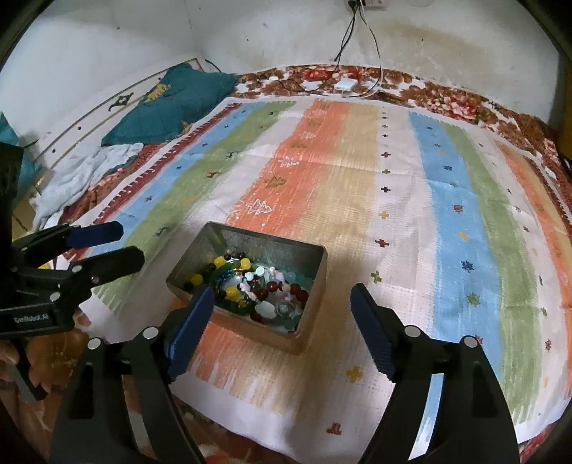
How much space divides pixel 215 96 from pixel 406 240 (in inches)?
35.67

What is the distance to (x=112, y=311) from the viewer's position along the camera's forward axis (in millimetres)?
238

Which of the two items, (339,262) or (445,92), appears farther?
(445,92)

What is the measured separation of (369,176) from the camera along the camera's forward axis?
0.37m

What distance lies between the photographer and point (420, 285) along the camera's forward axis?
0.733 ft

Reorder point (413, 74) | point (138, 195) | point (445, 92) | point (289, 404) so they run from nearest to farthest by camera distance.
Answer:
point (289, 404), point (138, 195), point (445, 92), point (413, 74)

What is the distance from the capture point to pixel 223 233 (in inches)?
9.91

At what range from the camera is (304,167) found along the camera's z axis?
40.9 cm

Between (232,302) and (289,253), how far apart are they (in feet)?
0.29

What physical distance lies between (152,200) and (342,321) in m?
0.43

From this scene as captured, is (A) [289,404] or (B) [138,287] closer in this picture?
(A) [289,404]

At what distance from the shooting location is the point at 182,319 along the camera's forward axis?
82mm

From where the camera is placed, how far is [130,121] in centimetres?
62.7

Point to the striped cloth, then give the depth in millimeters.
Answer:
[358, 178], 368 millimeters

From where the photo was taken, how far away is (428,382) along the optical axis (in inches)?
1.78

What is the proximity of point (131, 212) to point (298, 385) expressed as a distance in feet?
1.48

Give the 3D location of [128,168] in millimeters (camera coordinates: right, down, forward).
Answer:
(-487, -204, 536)

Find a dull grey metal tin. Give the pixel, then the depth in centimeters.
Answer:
(317, 283), 18.4 centimeters

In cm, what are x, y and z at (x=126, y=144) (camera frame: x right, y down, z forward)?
(-60.3, -34.2, 62.4)
